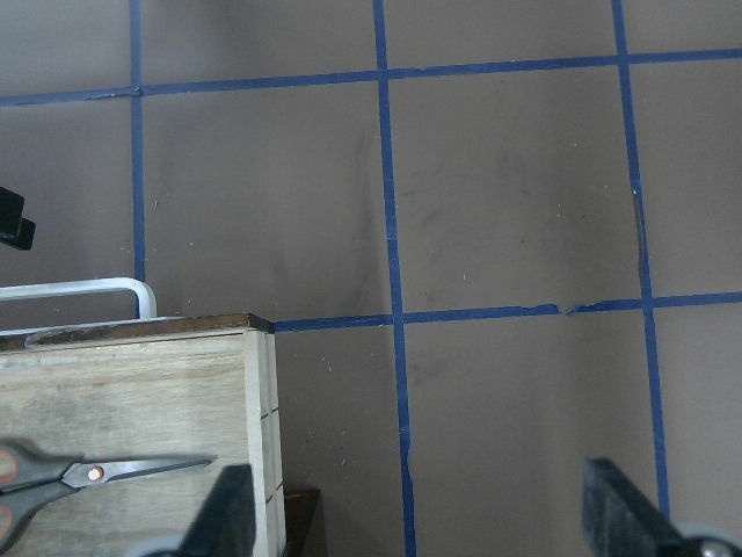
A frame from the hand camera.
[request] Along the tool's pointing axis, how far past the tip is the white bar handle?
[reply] 20.9 centimeters
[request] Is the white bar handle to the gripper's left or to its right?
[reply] Left
